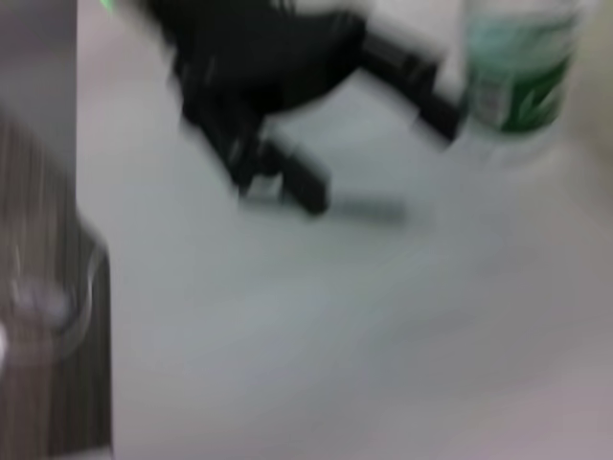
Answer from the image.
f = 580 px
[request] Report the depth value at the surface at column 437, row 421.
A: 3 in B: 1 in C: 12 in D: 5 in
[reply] C
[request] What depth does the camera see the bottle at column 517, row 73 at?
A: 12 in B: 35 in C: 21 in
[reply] A
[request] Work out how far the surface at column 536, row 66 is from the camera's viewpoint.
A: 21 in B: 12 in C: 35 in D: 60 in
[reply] B
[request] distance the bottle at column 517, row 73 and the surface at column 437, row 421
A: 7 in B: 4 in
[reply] A
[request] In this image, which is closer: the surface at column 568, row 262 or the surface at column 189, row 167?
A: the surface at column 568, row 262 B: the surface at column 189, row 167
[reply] A
